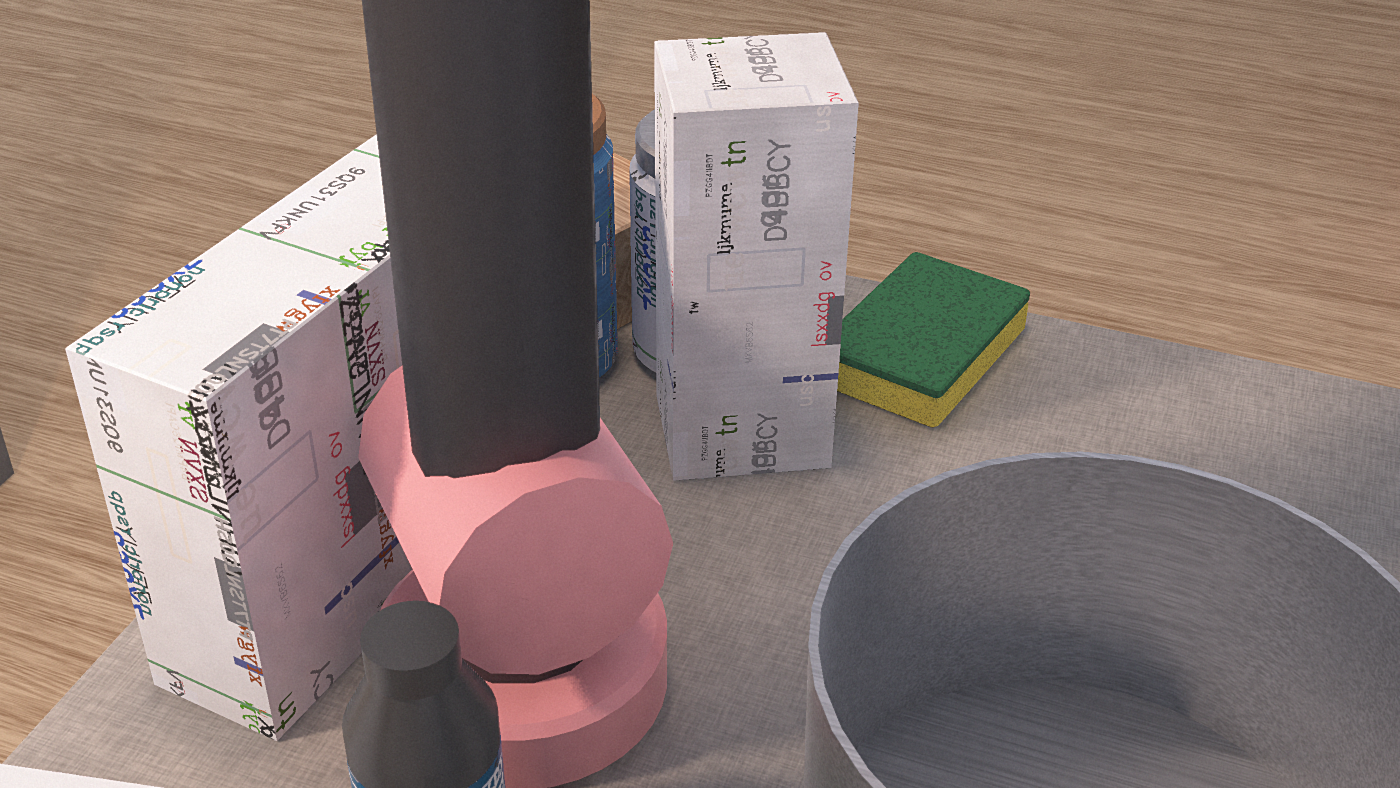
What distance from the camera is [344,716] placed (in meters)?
0.534

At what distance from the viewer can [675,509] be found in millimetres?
746

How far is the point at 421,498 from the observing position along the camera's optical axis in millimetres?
568

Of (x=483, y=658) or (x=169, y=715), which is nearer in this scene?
(x=483, y=658)

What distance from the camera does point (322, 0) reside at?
10.867ft

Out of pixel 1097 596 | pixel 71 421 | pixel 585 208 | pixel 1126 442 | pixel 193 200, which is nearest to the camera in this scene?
pixel 585 208

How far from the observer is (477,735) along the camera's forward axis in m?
0.525

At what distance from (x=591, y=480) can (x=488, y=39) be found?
156 mm

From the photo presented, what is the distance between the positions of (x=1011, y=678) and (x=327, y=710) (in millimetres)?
267

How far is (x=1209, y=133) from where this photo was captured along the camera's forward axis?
2.907 m

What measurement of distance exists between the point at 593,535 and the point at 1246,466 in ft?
1.170

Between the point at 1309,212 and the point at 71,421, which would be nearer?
the point at 71,421

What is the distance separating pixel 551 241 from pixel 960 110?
2.549 meters

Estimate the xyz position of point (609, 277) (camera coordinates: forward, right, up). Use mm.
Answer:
(792, -43, 55)

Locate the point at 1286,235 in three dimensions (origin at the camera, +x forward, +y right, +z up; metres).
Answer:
(2.638, 0.923, 0.249)

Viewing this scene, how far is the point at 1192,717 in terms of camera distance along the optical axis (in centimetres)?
64.4

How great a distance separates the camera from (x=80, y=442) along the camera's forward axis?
219.1 cm
